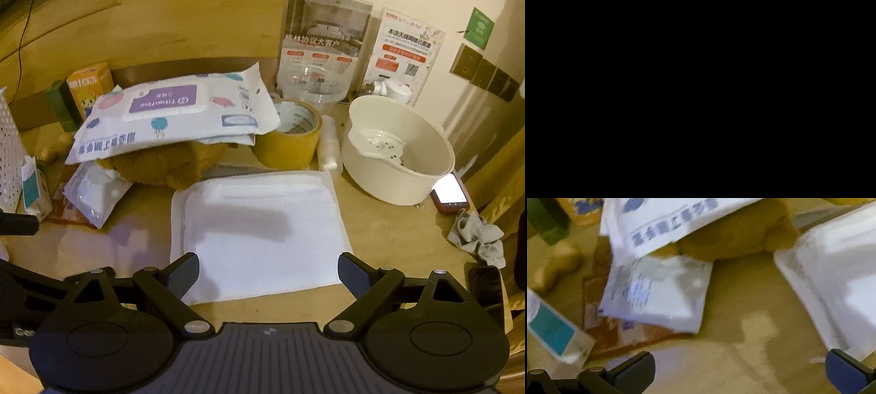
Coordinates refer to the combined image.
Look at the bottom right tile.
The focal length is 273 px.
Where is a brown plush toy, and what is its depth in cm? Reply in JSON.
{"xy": [738, 233], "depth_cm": 25.1}
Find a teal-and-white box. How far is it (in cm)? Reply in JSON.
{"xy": [551, 324], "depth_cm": 23.0}
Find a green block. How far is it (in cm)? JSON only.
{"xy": [540, 208], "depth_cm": 28.5}
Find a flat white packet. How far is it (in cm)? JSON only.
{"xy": [869, 274], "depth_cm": 24.1}
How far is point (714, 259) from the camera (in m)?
0.271
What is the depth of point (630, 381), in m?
0.108
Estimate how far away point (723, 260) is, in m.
0.291
